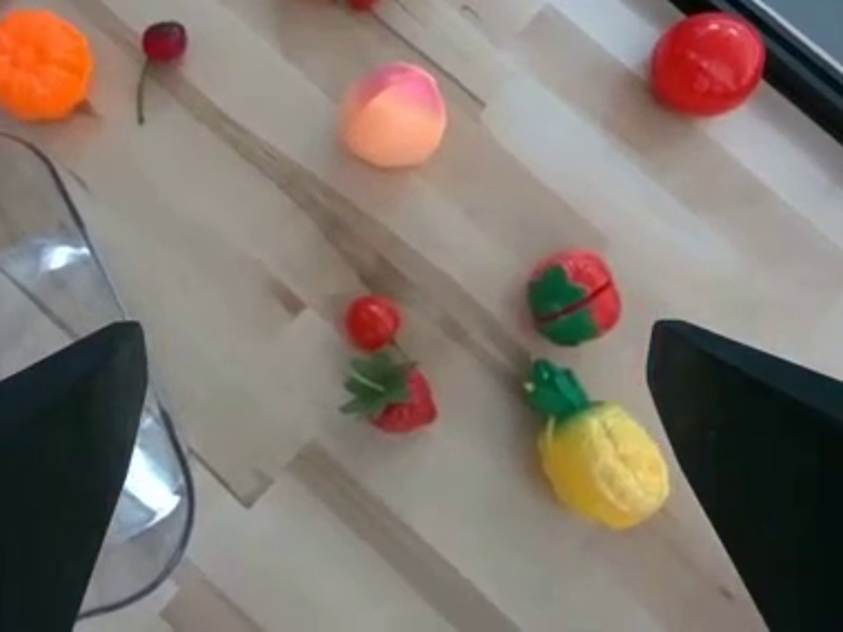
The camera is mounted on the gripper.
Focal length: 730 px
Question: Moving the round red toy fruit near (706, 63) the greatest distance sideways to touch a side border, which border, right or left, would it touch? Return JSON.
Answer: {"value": "left"}

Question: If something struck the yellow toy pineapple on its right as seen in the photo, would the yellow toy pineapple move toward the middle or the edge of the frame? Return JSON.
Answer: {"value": "the middle"}

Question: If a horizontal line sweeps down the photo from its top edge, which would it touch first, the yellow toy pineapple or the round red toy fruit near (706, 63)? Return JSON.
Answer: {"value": "the round red toy fruit"}

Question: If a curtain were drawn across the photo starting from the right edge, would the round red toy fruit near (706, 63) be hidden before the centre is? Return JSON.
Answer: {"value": "yes"}

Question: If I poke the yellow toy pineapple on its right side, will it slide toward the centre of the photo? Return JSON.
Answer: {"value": "yes"}

